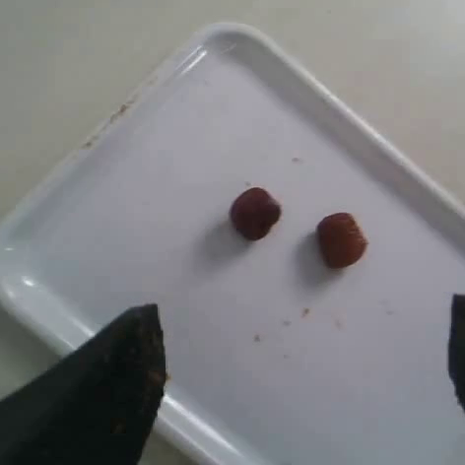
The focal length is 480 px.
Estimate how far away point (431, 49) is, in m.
0.312
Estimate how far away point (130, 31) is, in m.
0.273
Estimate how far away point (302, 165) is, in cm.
27.8
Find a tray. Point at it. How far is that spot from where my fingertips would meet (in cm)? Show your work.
Where the fingertips would meet: pixel (303, 335), depth ≈ 12.0 cm
Tray: pixel (340, 381), depth ≈ 26.3 cm
Forward = object depth - fingertip depth = 26.3 - 12.0 = 14.3 cm
Right of the fingertips ≈ 2.2 cm
Down from the fingertips ≈ 6.3 cm
Distance = sqrt(forward^2 + right^2 + down^2) = sqrt(14.3^2 + 2.2^2 + 6.3^2) = 15.8 cm
